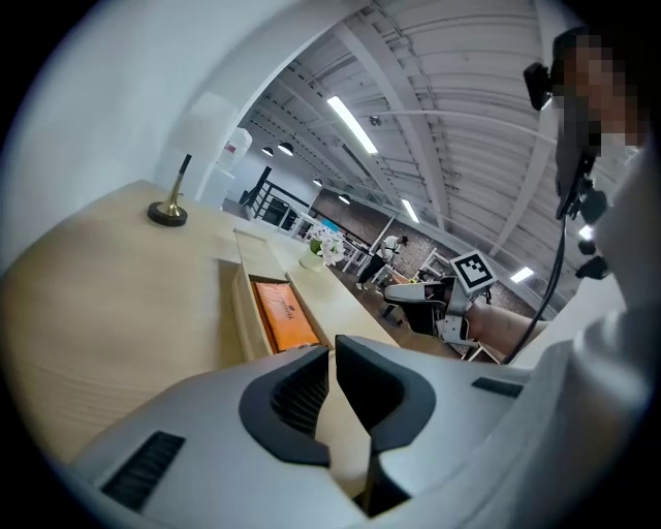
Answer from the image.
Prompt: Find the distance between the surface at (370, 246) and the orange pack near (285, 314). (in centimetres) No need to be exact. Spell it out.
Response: four hundred ninety-five centimetres

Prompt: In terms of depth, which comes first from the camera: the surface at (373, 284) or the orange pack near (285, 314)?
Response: the orange pack near (285, 314)

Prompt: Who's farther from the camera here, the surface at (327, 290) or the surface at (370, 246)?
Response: the surface at (370, 246)

